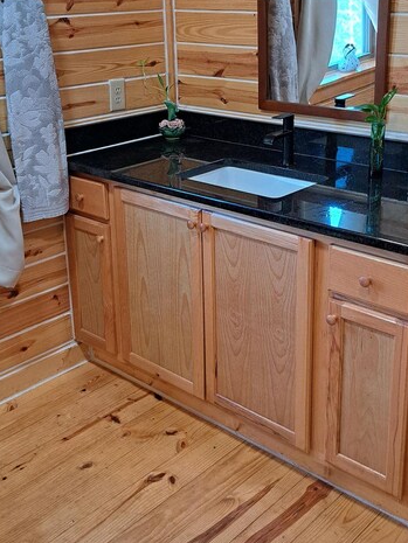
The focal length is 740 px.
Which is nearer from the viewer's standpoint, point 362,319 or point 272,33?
point 362,319

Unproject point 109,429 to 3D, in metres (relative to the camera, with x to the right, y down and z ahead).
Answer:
(-0.32, 0.54, 2.60)

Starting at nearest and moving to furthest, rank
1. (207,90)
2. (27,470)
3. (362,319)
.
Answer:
(362,319) < (27,470) < (207,90)

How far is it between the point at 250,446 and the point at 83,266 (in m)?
0.89

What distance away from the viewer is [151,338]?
264 cm

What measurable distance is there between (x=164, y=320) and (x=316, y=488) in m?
0.73

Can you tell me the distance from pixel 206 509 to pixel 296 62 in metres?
1.49

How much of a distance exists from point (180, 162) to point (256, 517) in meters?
1.22

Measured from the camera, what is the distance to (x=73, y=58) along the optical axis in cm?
262

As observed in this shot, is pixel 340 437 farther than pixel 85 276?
No

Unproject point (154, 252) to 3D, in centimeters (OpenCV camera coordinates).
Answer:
(-17, -6, 250)

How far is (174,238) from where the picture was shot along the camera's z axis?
241cm

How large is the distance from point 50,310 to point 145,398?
19.5 inches

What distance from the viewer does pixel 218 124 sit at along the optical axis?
2.89m

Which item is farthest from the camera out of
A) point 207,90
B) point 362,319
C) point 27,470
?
point 207,90

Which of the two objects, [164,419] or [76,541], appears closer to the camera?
[76,541]

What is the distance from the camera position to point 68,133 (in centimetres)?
268

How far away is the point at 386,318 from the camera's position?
1.91 metres

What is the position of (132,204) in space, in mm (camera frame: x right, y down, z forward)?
(-241, -227, 2498)

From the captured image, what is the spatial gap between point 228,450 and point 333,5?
1494 mm

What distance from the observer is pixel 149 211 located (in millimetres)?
2455

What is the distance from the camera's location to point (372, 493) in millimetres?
2185

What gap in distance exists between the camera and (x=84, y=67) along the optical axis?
267 cm
